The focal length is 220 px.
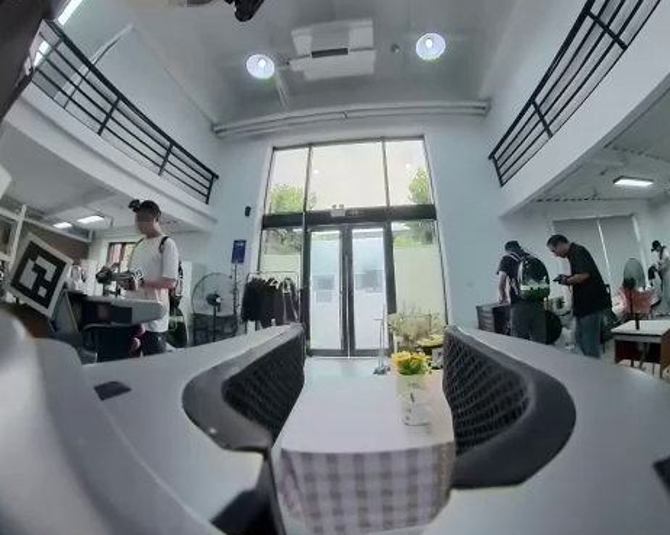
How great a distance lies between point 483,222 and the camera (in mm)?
3162

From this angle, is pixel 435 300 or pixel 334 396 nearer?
pixel 334 396

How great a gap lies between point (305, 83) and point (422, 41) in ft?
8.47

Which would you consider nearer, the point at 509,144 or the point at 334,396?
the point at 334,396

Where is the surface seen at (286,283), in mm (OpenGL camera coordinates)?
(-776, -262, -3568)

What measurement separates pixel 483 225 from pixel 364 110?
310.5 cm

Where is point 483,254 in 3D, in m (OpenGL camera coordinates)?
(2.440, 0.136, -3.120)

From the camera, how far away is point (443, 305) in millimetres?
3432

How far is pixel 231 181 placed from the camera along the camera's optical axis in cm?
421.1

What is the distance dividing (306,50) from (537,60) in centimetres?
363.3

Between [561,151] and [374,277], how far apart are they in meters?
3.30

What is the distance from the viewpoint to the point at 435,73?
308.9 centimetres

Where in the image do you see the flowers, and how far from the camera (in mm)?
(411, 367), 824 mm

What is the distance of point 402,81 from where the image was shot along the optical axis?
3459 millimetres

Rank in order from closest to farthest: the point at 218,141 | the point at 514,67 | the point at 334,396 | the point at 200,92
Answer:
the point at 334,396, the point at 514,67, the point at 200,92, the point at 218,141

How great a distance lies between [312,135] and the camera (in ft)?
13.33

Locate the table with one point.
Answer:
[358, 466]

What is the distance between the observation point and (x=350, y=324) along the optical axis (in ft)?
12.29

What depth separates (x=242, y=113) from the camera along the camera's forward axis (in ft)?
13.79
